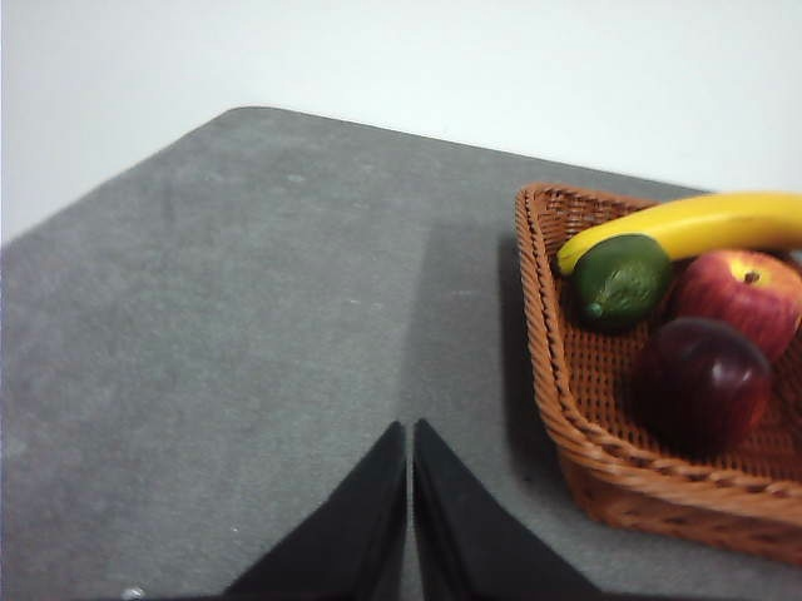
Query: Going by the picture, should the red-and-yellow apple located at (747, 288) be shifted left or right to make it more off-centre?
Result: right
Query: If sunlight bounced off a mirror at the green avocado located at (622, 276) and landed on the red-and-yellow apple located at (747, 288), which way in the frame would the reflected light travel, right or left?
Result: right
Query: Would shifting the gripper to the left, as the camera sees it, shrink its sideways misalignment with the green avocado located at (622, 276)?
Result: no
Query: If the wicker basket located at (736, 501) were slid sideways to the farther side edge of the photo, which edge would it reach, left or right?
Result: left
